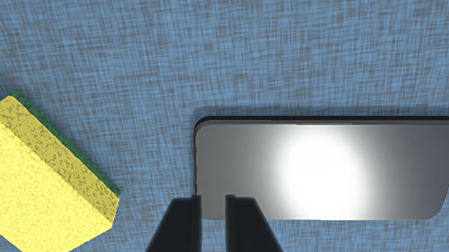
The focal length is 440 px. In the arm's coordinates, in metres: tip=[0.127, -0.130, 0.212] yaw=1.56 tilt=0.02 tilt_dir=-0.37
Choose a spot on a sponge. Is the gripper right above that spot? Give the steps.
Sponge: at (26, 180)
Where the gripper would land: (213, 13)
Error right in the image ≈ -0.100 m
Error up in the image ≈ -0.080 m
Image right, in the arm's axes = (cos(yaw), sin(yaw)) = (cos(1.56), sin(1.56)) = (0.011, 1.000)
Image up, in the arm's axes = (-sin(yaw), cos(yaw)) = (-1.000, 0.011)
Move = error right × image right + error up × image up = -0.100 × (0.011, 1.000) + (-0.080) × (-1.000, 0.011) = (0.079, -0.101) m
New position = tip + move = (0.127, -0.130) + (0.079, -0.101) = (0.206, -0.231) m
Length of the move = √(0.079² + (-0.101)²) = 0.128 m
Lined up (within 0.02 m)? 0.128 ≥ 0.02, so no
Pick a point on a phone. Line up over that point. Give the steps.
Phone: at (327, 165)
Where the gripper would land: (213, 13)
Error right in the image ≈ 0.066 m
Error up in the image ≈ -0.088 m
Image right, in the arm's axes = (cos(yaw), sin(yaw)) = (cos(1.56), sin(1.56)) = (0.011, 1.000)
Image up, in the arm's axes = (-sin(yaw), cos(yaw)) = (-1.000, 0.011)
Move = error right × image right + error up × image up = 0.066 × (0.011, 1.000) + (-0.088) × (-1.000, 0.011) = (0.089, 0.065) m
New position = tip + move = (0.127, -0.130) + (0.089, 0.065) = (0.216, -0.065) m
Length of the move = √(0.089² + 0.065²) = 0.110 m
Lined up before moving (within 0.02 m)? 0.110 ≥ 0.02, so no
